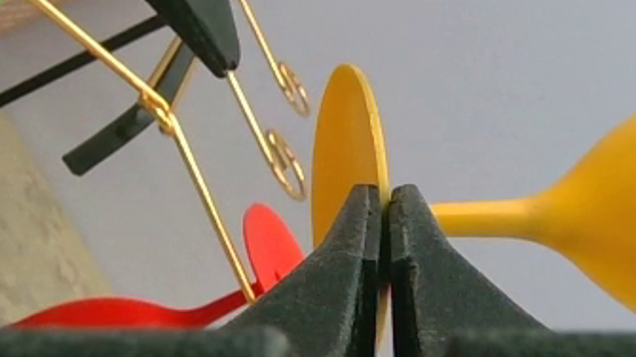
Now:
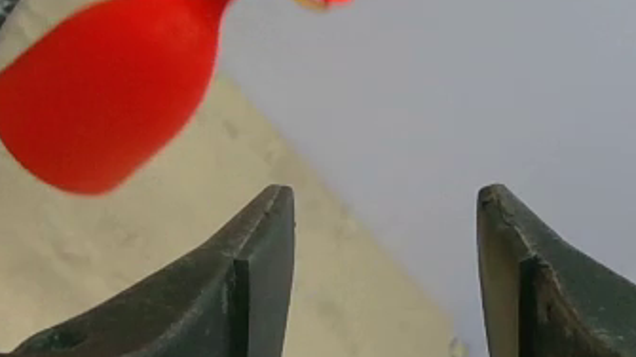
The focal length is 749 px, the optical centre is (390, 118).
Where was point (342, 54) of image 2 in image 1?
hidden
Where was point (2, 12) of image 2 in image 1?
out of view
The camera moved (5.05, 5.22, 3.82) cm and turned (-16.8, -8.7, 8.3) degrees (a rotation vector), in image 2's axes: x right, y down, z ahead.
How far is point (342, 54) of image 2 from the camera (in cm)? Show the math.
Match in image 1: hidden, so can't triangulate
Depth by eye ≈ 82.6 cm
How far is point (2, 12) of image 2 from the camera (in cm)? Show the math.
Match in image 1: out of view, so can't triangulate
Depth by eye ≈ 55.9 cm
